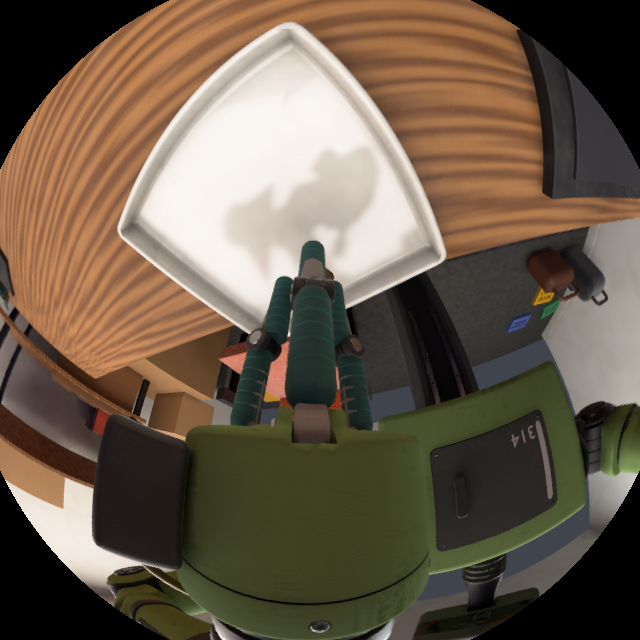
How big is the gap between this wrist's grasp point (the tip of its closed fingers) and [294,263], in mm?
71

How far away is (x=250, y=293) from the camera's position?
0.218m

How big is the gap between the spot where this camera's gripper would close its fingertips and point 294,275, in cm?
7.7

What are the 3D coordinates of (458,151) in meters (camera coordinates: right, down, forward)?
(0.109, -0.133, 0.105)

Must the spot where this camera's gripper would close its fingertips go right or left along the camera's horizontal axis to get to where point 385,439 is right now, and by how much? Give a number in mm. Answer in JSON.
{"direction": "right", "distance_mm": 21}

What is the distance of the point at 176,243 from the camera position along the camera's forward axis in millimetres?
164

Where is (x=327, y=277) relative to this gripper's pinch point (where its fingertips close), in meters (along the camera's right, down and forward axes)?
(0.011, -0.005, 0.001)

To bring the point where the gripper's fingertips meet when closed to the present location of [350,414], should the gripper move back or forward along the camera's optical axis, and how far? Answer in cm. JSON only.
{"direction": "back", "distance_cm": 4.0}

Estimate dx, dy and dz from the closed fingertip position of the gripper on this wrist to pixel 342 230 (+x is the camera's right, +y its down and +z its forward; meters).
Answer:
(0.025, -0.053, 0.036)

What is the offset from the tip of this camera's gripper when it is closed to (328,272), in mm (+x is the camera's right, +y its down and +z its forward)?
(12, -8, 1)

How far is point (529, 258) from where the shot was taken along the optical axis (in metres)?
0.893

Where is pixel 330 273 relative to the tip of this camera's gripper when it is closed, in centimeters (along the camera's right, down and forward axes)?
(1.3, -0.8, 0.2)

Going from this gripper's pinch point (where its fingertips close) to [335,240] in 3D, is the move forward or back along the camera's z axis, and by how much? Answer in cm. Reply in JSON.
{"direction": "forward", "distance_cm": 4.4}

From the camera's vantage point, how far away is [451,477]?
15.5 centimetres

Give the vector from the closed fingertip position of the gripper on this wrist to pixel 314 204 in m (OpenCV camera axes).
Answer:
(0.002, -0.068, 0.019)

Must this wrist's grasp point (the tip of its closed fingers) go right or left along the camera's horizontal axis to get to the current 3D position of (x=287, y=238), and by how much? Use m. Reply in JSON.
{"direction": "left", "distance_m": 0.021}

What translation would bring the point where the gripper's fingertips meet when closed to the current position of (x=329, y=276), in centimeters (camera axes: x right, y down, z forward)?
(1.2, -0.6, 0.2)
